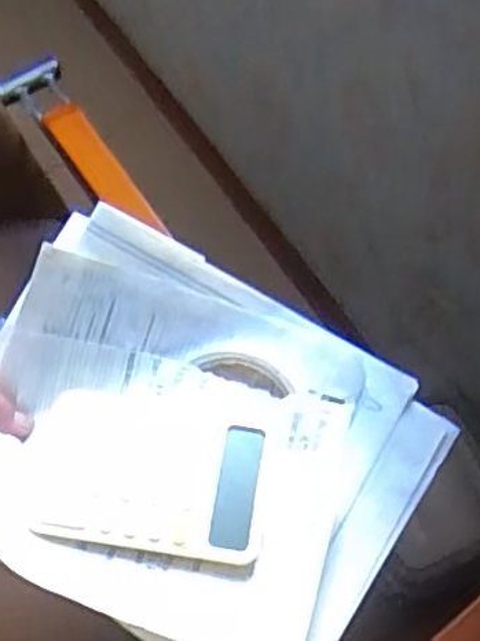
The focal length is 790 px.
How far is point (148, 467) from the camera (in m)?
0.44
